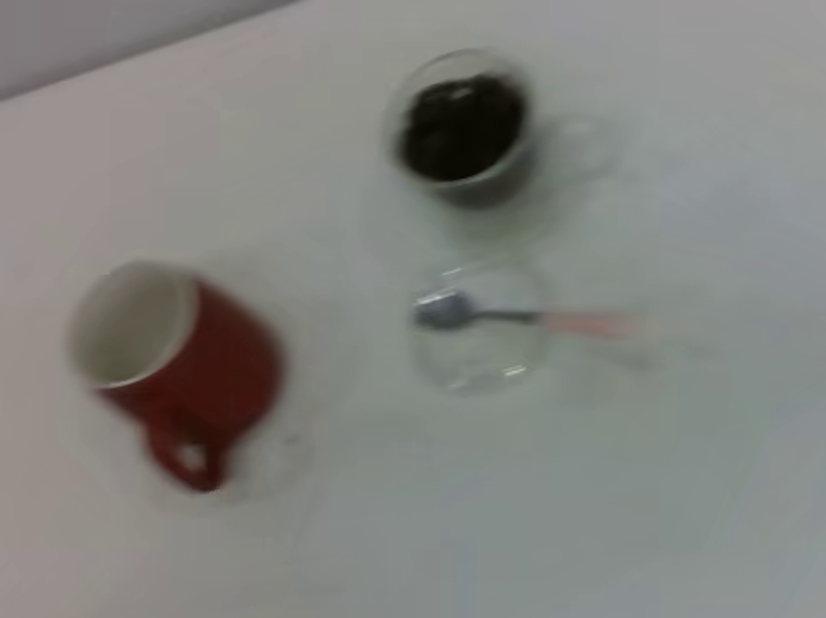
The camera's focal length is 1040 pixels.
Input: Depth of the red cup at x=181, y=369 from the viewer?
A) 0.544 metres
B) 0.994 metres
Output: A) 0.544 metres
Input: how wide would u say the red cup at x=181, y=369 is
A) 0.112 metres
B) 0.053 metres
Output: A) 0.112 metres
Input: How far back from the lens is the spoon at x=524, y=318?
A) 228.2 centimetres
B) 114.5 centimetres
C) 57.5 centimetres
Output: C) 57.5 centimetres
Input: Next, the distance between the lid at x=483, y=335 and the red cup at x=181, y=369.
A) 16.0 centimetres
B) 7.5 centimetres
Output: A) 16.0 centimetres
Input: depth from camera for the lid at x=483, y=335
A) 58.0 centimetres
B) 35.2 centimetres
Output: A) 58.0 centimetres
